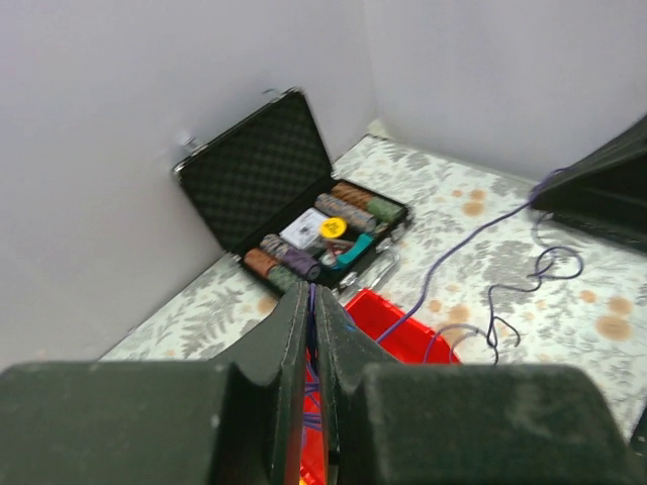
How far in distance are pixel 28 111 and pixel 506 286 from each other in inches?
28.85

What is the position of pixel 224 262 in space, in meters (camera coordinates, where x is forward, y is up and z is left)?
(0.827, -0.033, 0.189)

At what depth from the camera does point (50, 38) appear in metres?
0.500

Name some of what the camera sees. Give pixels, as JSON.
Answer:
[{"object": "purple cable", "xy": [455, 248]}]

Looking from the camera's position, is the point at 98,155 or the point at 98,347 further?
the point at 98,347

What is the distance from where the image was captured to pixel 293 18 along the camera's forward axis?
2.418 feet

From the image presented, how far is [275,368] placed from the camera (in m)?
0.072

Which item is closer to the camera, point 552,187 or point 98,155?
point 552,187

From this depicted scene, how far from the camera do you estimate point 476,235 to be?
71.2cm

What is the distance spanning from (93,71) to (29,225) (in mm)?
239

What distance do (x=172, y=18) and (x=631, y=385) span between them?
2.643 feet

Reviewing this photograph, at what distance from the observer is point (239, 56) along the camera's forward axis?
69.0cm

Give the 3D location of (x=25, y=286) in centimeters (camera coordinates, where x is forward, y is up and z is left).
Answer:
(59.5, -6.1, 44.0)

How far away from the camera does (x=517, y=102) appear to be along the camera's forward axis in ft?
2.378

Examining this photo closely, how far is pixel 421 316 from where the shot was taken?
24.84 inches

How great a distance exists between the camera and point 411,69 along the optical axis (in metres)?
0.852

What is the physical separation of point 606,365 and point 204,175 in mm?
664

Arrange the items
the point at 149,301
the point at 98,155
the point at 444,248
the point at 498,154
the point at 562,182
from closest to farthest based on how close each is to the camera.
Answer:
the point at 562,182, the point at 98,155, the point at 444,248, the point at 149,301, the point at 498,154
